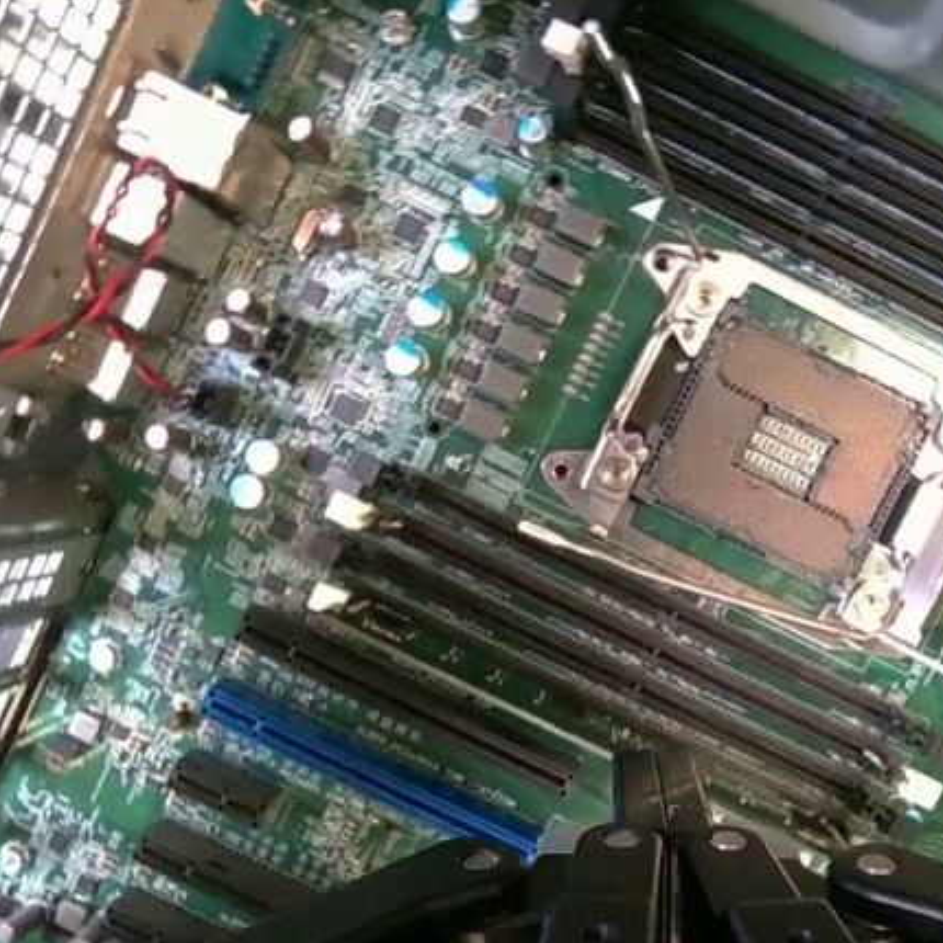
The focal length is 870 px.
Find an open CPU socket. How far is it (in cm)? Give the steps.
Location: (779, 435)
Endpoints: (716, 584), (855, 307)
Size in the image = √((855 − 716)² + (584 − 307)²) = 310 px
Physical size ≈ 7.5 cm
Depth = focal length × physical size / size in the image = 870 × 7.5 / 310 = 21.0 cm
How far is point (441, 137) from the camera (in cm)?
20.8
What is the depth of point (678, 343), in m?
0.209
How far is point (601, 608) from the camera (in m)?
0.214
